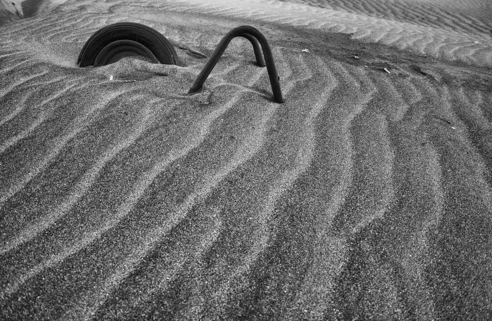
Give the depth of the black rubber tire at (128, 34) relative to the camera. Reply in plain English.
In camera coordinates, the black rubber tire at (128, 34) has a depth of 238cm.
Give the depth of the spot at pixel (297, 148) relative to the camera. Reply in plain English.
In camera coordinates, the spot at pixel (297, 148) has a depth of 175cm.
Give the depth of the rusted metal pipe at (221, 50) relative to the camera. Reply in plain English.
In camera coordinates, the rusted metal pipe at (221, 50) has a depth of 205cm.
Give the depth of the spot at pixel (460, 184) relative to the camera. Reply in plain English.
In camera coordinates, the spot at pixel (460, 184) has a depth of 163cm.
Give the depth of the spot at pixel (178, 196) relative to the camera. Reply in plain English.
In camera coordinates, the spot at pixel (178, 196) has a depth of 148cm.
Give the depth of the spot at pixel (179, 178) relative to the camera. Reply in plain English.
In camera coordinates, the spot at pixel (179, 178) has a depth of 155cm.
